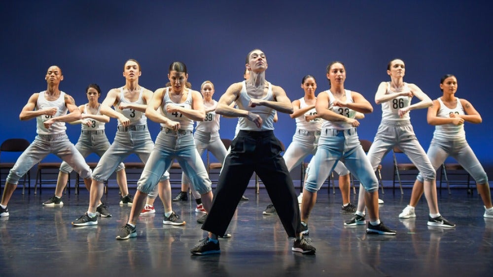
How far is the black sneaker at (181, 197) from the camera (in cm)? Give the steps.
Edges: (172, 199), (188, 198)
Real size across the line of sight ≈ 25.2 cm
Size in the image = √((188 − 172)² + (199 − 198)²) = 16 px
Focal length ≈ 490 px
Distance from the camera = focal length × real size / size in the image = 490 × 25.2 / 16 = 771.8 cm
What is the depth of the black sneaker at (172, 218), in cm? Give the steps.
Edges: (162, 221), (185, 223)
Real size across the line of sight ≈ 24.8 cm
Size in the image = √((185 − 162)² + (223 − 221)²) = 23 px
Distance from the camera = focal length × real size / size in the image = 490 × 24.8 / 23 = 528.3 cm
